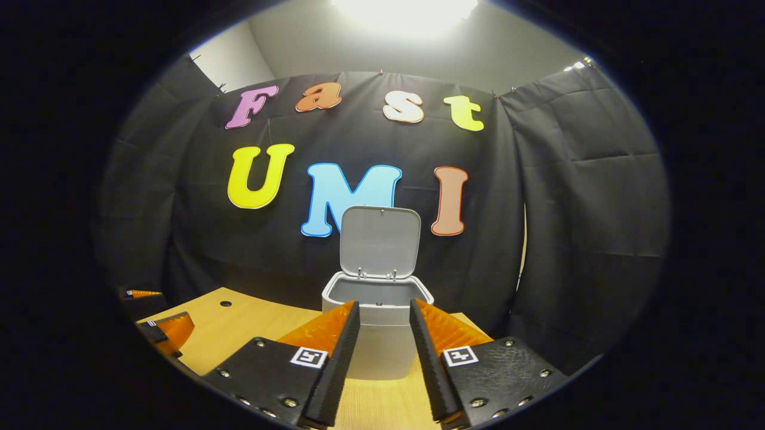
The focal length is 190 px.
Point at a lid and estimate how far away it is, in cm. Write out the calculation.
Location: (378, 229)
Opposite edges: (340, 239), (418, 244)
Size in pixels = √((418 - 340)² + (244 - 239)²) = 78 px
Real size ≈ 18.4 cm
Distance from the camera = focal length × real size / size in pixels = 190 × 18.4 / 78 = 44.8 cm
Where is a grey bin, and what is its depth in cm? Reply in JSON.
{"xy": [375, 281], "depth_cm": 44.4}
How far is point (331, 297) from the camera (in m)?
0.332
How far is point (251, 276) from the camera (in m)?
0.631
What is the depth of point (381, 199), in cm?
64.6
